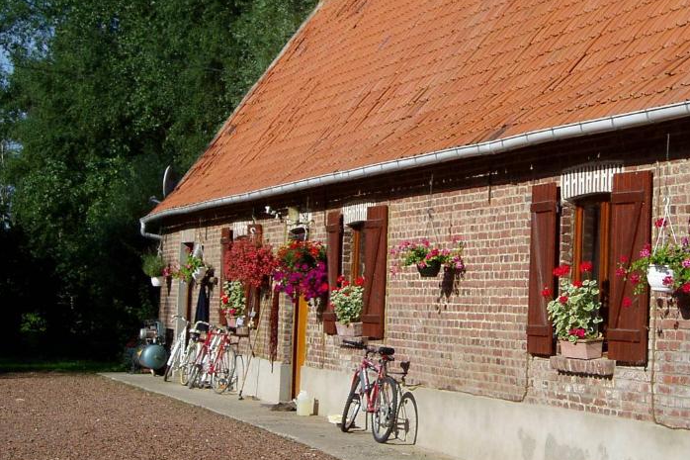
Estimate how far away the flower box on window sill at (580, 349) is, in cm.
1051.6
